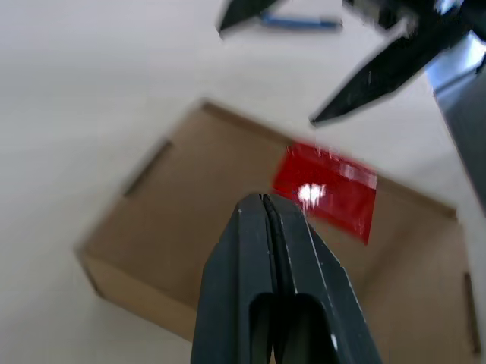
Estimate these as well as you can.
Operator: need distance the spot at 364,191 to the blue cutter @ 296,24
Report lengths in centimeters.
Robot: 27.0 cm
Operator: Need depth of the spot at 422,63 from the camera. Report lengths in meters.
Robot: 0.131 m
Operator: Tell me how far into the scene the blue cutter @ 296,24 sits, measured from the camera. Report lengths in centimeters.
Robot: 33.1 cm
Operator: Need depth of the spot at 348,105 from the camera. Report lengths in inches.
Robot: 5.2 in
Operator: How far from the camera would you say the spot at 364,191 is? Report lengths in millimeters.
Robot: 131 mm
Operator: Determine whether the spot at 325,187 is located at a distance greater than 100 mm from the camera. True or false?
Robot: true
